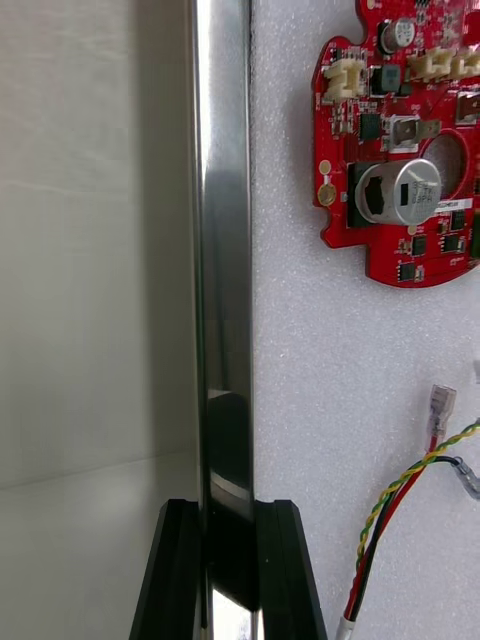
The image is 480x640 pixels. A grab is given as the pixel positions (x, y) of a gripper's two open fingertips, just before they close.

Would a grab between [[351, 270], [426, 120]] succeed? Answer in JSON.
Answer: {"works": true}

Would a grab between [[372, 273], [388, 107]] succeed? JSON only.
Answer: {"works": true}

